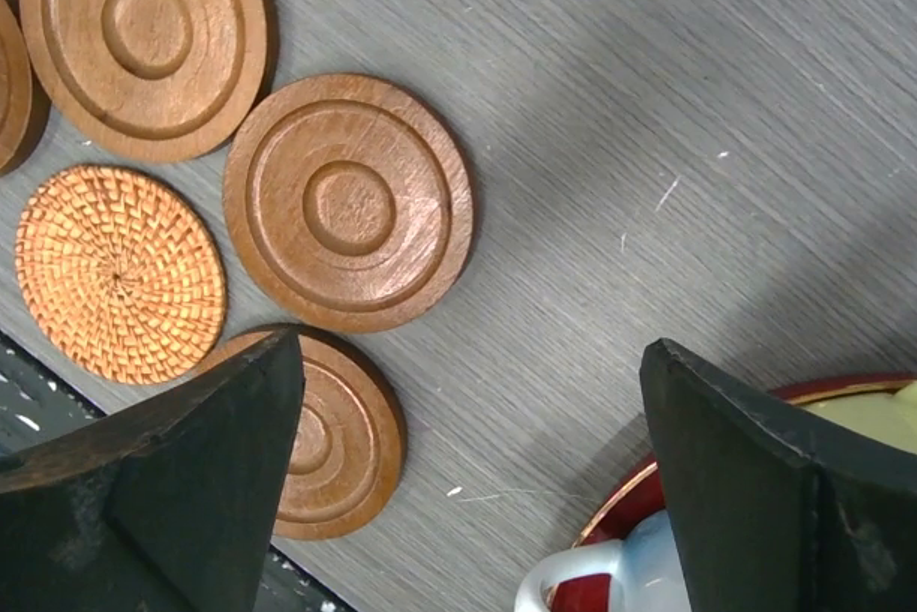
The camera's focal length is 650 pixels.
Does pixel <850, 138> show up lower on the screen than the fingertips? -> No.
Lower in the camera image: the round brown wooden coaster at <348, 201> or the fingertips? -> The fingertips.
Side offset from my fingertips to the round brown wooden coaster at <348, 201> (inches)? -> Left 2.1 in.
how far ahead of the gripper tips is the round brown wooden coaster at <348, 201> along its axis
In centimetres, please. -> Approx. 11.5 cm.
